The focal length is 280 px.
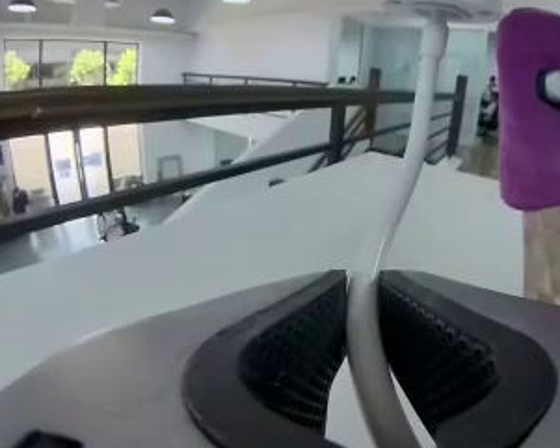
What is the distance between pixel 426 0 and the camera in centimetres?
9.8

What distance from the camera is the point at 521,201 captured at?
155mm

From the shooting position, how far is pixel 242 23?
17.522 feet

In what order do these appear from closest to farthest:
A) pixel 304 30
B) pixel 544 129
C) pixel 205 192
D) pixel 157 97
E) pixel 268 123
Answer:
pixel 544 129, pixel 157 97, pixel 205 192, pixel 304 30, pixel 268 123

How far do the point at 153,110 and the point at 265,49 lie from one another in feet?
18.775

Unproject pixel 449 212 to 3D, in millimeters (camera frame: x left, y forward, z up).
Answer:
(-412, 624, 8)

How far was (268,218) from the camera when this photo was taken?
64.0 centimetres

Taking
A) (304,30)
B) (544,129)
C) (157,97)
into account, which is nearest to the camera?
(544,129)

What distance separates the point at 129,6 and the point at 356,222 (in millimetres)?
7370

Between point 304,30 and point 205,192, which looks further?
point 304,30

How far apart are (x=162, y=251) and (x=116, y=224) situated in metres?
5.608

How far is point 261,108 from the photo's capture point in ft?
2.552

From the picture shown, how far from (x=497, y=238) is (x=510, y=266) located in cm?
10.3

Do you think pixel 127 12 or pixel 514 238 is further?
pixel 127 12

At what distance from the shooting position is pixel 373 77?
3.777 metres

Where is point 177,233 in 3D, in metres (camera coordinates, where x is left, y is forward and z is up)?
(0.201, 0.580, -0.023)

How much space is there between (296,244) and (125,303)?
0.972 ft

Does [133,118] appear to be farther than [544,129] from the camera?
Yes

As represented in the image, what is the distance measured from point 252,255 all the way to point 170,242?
0.158 m

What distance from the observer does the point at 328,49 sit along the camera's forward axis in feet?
13.943

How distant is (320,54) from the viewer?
441.4 cm

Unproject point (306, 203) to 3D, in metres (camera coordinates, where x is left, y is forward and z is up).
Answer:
(-0.063, 0.706, 0.049)

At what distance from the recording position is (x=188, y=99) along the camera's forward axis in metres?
0.618
